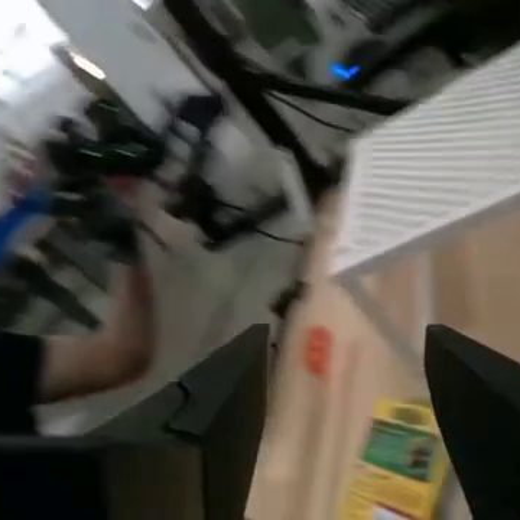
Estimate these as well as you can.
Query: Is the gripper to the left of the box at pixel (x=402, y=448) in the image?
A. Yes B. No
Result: A. Yes
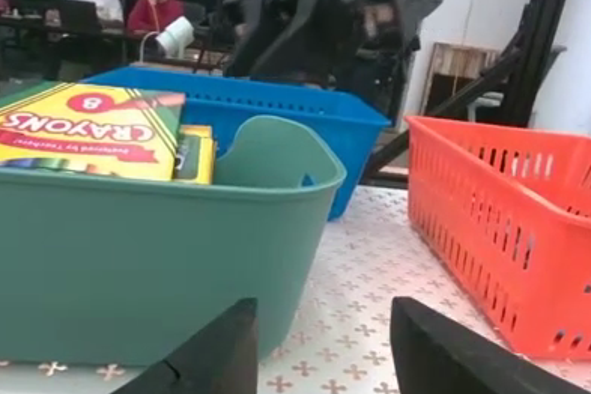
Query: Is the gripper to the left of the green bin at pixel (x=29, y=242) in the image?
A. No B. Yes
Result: A. No
